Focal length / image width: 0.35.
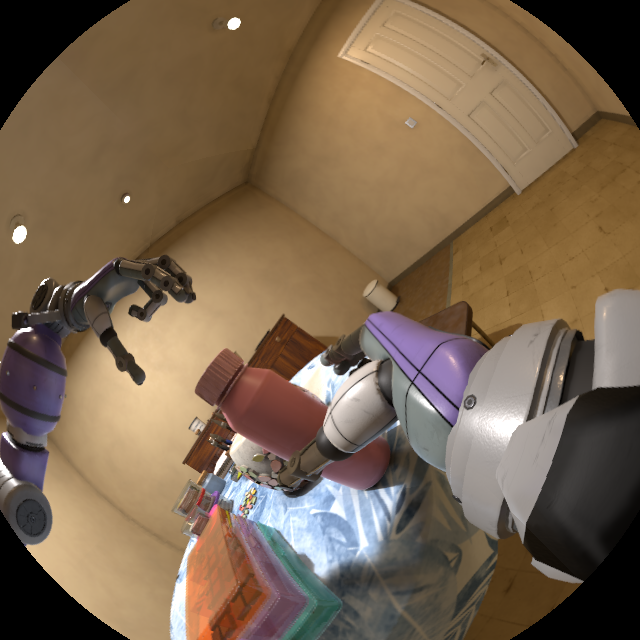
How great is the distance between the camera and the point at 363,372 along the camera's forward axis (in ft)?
0.298

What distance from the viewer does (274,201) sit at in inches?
107.44

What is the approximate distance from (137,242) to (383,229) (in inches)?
105.95

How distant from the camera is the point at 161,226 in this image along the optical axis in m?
1.796

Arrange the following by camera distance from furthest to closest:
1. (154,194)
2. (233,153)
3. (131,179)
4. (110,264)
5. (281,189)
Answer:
(281,189)
(233,153)
(154,194)
(131,179)
(110,264)

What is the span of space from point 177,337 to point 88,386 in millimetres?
1033

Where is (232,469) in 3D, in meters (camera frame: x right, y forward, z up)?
(-0.288, 0.586, -0.493)

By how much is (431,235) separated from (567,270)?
5.630 ft

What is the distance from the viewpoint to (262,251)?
7.724 ft

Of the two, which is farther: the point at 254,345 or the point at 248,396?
the point at 254,345

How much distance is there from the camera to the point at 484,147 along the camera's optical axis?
112.6 cm

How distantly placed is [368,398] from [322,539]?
0.236 m

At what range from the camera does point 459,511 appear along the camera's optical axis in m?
0.121

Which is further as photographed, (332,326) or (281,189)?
(281,189)

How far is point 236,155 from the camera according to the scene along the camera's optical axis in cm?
202.6

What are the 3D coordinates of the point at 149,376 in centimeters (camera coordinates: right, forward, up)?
(-142.5, 145.4, -47.2)

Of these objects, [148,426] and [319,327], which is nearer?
[148,426]

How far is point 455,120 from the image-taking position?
108.0cm

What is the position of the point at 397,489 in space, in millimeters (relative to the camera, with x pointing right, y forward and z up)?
(72, 159, -158)

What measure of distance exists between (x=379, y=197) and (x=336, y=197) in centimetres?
52.5

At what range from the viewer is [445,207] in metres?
1.851

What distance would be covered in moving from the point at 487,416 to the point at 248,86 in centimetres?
260.1

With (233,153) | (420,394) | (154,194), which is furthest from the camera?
(233,153)
